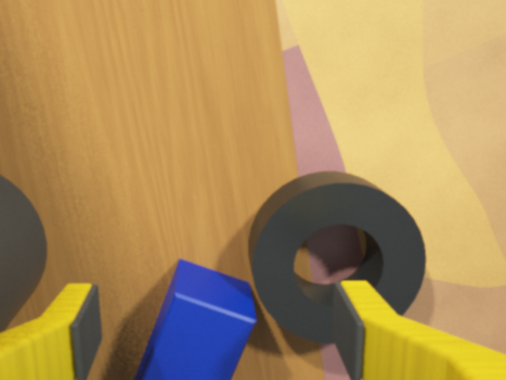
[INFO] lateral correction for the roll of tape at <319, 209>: right
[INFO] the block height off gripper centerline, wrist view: down 27 mm
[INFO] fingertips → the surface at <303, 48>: 99 mm
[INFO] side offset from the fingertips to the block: left 8 mm
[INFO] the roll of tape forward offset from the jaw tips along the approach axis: 33 mm
